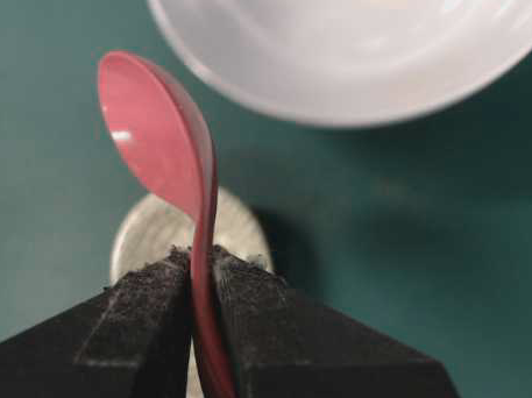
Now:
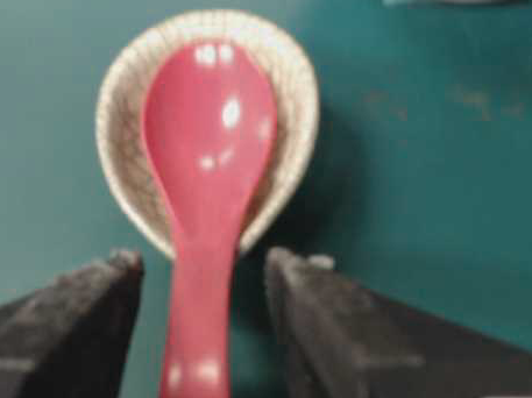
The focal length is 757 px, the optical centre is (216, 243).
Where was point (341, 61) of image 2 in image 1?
[285, 168]
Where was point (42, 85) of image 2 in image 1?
[61, 234]
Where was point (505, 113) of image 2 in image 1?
[419, 201]
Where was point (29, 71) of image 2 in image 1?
[47, 222]
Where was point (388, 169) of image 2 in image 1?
[335, 271]
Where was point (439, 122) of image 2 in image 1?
[368, 219]
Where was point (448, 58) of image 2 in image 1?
[369, 150]
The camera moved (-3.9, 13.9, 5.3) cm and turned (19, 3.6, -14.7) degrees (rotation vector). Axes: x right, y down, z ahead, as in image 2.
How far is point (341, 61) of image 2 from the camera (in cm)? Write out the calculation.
In image 1: (285, 168)
Lens distortion: small
With the camera's turn undone = (285, 168) rotated by (-19, -3.6, 14.7) degrees = (223, 434)
Disparity in y = 434 − 61 = 373 px
Pixels from centre = 434 − 243 = 191 px
Depth = (focal length × move down − pixels from centre × move ahead) ÷ disparity = (757 × 13.9 − 191 × 5.3) ÷ 373 = (10522.3 − 1012.3) ÷ 373 = 9510 ÷ 373 = 25.5 cm
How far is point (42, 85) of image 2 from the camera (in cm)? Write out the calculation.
In image 1: (61, 234)
Lens distortion: small
With the camera's turn undone = (61, 234) rotated by (-19, -3.6, 14.7) degrees = (-23, 443)
Disparity in y = 443 − 85 = 358 px
Pixels from centre = 443 − 243 = 200 px
Depth = (focal length × move down − pixels from centre × move ahead) ÷ disparity = (757 × 13.9 − 200 × 5.3) ÷ 358 = (10522.3 − 1060) ÷ 358 = 9462.3 ÷ 358 = 26.4 cm
